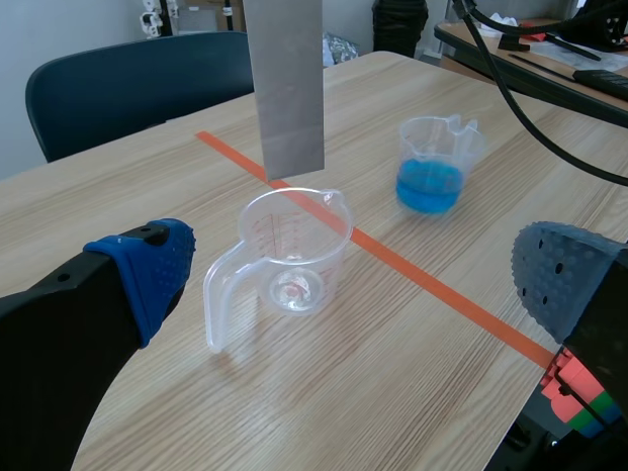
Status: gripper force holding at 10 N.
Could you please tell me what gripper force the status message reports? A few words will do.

10 N

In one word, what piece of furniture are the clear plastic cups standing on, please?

Table

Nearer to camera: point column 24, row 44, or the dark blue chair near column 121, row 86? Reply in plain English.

That's the dark blue chair near column 121, row 86.

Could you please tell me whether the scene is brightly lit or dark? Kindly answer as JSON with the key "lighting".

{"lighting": "bright"}

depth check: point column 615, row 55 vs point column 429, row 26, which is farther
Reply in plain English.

It would be point column 429, row 26.

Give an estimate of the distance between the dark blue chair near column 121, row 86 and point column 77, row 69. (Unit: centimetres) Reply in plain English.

approx 6.7 cm

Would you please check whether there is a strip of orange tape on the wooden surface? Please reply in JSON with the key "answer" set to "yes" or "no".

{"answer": "yes"}

